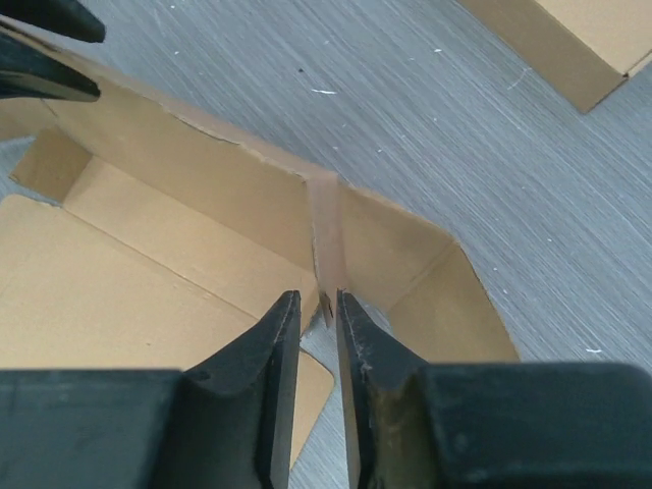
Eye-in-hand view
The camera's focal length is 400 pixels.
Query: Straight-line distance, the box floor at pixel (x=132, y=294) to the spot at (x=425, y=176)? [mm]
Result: That's roughly 291 mm.
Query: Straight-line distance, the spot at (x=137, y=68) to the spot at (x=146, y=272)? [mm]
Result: That's roughly 213 mm.
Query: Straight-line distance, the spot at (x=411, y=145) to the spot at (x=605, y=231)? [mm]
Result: That's roughly 194 mm.
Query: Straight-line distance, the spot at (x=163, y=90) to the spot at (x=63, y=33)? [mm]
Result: That's roughly 243 mm.
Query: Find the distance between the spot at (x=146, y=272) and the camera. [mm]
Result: Looks like 366 mm.
